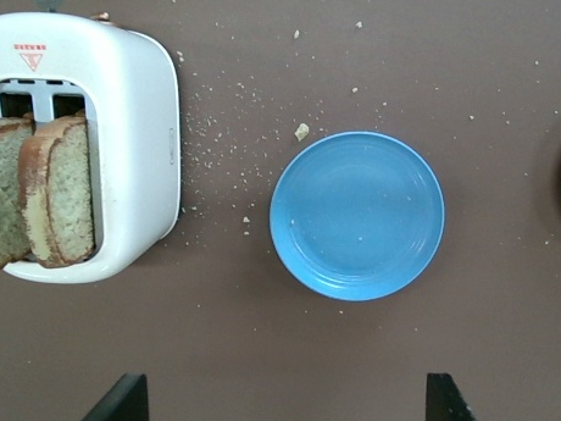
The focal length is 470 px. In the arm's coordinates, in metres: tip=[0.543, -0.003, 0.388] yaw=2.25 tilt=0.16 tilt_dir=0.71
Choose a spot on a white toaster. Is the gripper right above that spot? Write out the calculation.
White toaster: at (44, 65)
Where the gripper would land: (307, 176)
Error right in the image ≈ -0.197 m
Error up in the image ≈ 0.121 m
Image right, in the arm's axes = (cos(yaw), sin(yaw)) = (cos(2.25), sin(2.25)) = (-0.628, 0.778)
Image up, in the arm's axes = (-sin(yaw), cos(yaw)) = (-0.778, -0.628)
Move = error right · image right + error up · image up = -0.197 · (-0.628, 0.778) + 0.121 · (-0.778, -0.628) = (0.030, -0.229) m
Target = tip + move = (0.543, -0.003) + (0.030, -0.229) = (0.573, -0.232) m
Distance to move = √(0.030² + (-0.229)²) = 0.231 m
Lined up (within 0.02 m)? 0.231 ≥ 0.02, so no
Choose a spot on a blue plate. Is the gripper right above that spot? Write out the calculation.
Blue plate: at (356, 200)
Where the gripper would land: (307, 176)
Error right in the image ≈ 0.057 m
Error up in the image ≈ -0.030 m
Image right, in the arm's axes = (cos(yaw), sin(yaw)) = (cos(2.25), sin(2.25)) = (-0.628, 0.778)
Image up, in the arm's axes = (-sin(yaw), cos(yaw)) = (-0.778, -0.628)
Move = error right · image right + error up · image up = 0.057 · (-0.628, 0.778) + (-0.030) · (-0.778, -0.628) = (-0.012, 0.063) m
Target = tip + move = (0.543, -0.003) + (-0.012, 0.063) = (0.531, 0.060) m
Distance to move = √((-0.012)² + 0.063²) = 0.064 m
Lined up (within 0.02 m)? 0.064 ≥ 0.02, so no
